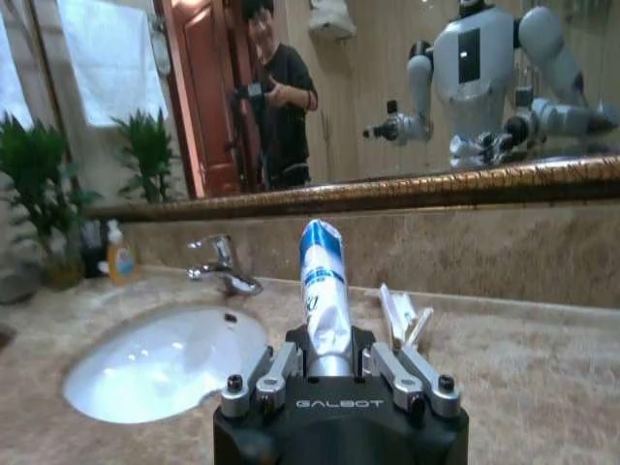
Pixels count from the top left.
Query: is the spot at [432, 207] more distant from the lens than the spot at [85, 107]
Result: No
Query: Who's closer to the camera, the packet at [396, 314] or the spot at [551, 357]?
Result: spot at [551, 357]
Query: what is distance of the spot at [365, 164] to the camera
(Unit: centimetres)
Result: 285.9
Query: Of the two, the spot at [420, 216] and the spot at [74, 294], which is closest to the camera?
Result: spot at [420, 216]
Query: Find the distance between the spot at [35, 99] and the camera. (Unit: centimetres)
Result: 130.1
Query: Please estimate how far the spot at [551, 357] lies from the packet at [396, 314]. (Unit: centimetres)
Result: 21.1
